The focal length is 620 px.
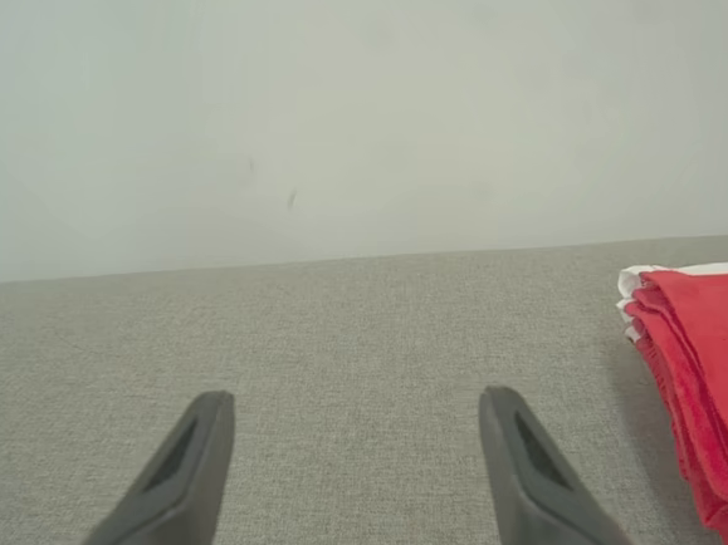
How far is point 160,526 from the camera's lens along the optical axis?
2.96 inches

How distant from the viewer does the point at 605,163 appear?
0.568m

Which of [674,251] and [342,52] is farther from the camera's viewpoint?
[342,52]

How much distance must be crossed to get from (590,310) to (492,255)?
0.359 feet

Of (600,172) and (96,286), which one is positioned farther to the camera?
(600,172)

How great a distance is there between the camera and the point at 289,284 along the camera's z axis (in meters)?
0.434

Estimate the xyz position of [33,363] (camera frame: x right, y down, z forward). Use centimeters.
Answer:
(-19.2, 5.3, 35.8)

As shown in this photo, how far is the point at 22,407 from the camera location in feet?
1.049

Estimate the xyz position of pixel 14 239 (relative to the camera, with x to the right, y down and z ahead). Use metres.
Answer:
(-0.358, -0.033, 0.656)

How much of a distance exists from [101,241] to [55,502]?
436 millimetres

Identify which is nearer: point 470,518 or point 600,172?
point 470,518

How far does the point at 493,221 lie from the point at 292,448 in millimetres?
386

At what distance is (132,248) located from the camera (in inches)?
25.51

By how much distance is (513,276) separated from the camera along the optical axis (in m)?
0.409

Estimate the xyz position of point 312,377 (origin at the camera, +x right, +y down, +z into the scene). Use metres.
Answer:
(-0.026, 0.054, 0.316)

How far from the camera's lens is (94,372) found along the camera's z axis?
343 millimetres

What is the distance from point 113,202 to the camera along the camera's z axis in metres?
0.631

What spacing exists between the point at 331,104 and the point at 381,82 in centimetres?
4.7

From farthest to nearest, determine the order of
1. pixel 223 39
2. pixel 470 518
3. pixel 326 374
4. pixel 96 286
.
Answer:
pixel 223 39, pixel 96 286, pixel 326 374, pixel 470 518

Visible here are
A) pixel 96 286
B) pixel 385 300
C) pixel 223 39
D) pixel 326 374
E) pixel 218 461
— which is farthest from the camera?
pixel 223 39

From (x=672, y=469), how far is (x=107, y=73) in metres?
0.550

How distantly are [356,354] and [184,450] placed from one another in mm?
242

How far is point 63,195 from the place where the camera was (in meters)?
0.633
